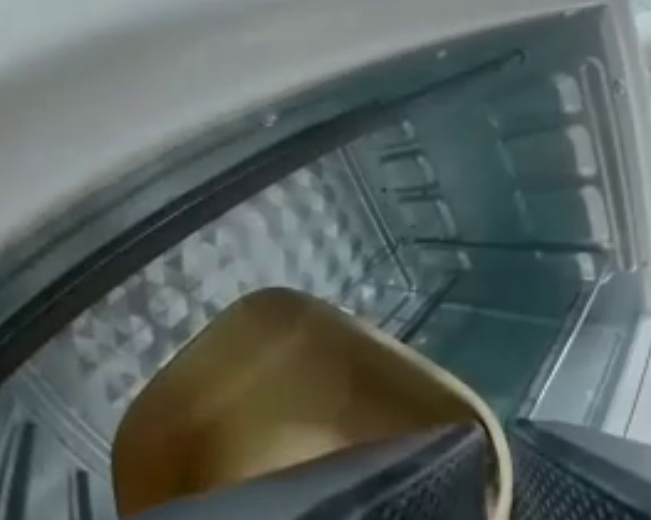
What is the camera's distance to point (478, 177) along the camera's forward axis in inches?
9.79

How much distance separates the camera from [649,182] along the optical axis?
0.152 meters

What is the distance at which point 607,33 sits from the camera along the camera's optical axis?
125 mm

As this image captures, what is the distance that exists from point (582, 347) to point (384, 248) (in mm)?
210

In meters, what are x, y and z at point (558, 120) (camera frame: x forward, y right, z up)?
(0.173, 0.127, 0.081)

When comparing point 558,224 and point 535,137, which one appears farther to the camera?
point 558,224

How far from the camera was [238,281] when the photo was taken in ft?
0.994

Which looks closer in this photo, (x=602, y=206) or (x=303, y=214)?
(x=602, y=206)

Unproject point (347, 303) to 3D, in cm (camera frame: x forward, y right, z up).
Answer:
(35.9, 2.0, -4.1)

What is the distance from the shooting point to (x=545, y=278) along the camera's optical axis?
0.823ft

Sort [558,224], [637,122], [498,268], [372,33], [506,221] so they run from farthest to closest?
[498,268]
[506,221]
[558,224]
[637,122]
[372,33]

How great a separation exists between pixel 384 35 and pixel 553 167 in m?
0.192

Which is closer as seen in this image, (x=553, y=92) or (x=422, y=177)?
(x=553, y=92)

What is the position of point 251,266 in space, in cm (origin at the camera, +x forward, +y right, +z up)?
(30.7, -5.7, -0.5)

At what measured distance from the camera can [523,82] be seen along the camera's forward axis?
17.7 cm

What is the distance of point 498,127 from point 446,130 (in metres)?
0.045

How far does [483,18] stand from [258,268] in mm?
266

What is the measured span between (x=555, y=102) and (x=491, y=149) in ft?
0.200

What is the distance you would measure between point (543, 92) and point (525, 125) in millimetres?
25

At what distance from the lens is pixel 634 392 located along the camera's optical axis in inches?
6.59

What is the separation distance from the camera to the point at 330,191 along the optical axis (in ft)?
1.103

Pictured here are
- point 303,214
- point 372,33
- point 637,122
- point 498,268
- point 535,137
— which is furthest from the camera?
point 303,214

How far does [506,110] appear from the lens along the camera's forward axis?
197 mm
